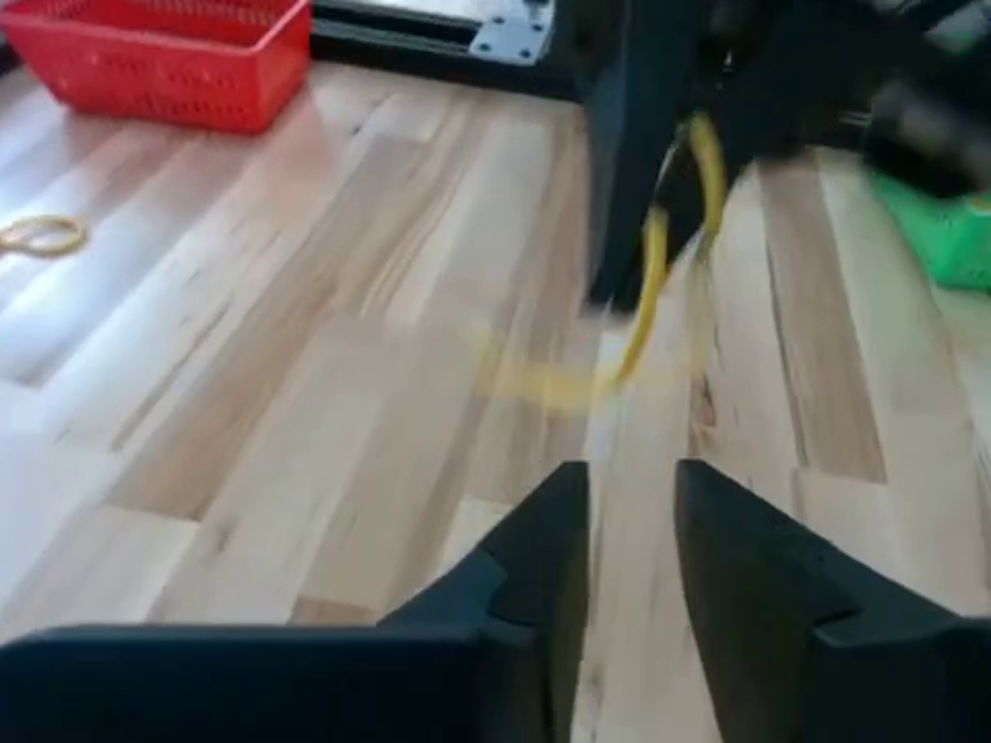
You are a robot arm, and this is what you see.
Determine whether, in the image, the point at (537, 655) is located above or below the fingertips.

below

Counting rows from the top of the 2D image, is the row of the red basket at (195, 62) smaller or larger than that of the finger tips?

smaller

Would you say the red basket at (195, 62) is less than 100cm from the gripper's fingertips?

yes

